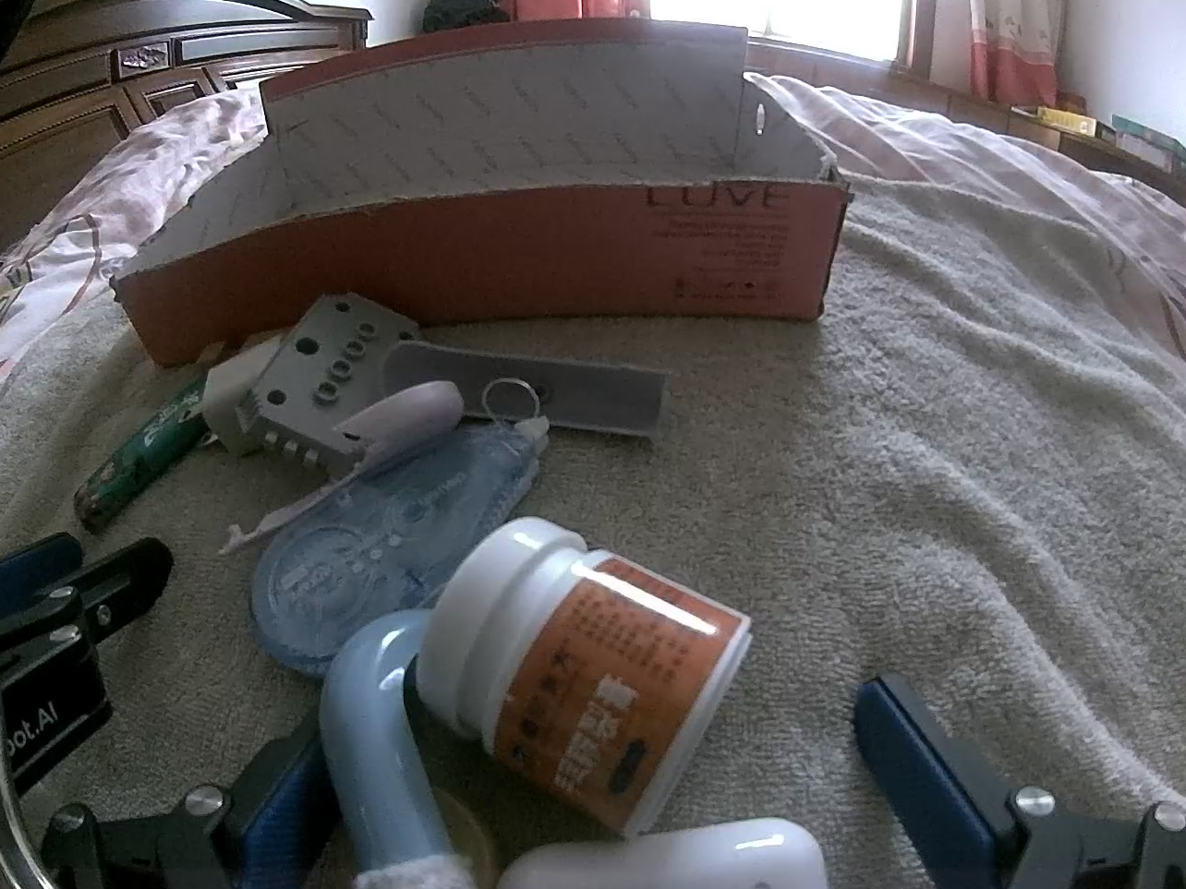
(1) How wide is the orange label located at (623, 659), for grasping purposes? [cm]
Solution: 2.2 cm
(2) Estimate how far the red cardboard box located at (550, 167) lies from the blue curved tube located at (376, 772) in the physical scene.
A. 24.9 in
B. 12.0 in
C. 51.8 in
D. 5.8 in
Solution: B. 12.0 in
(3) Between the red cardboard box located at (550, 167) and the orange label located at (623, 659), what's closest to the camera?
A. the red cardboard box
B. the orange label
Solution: B. the orange label
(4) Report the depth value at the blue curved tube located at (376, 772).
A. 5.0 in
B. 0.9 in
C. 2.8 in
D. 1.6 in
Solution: C. 2.8 in
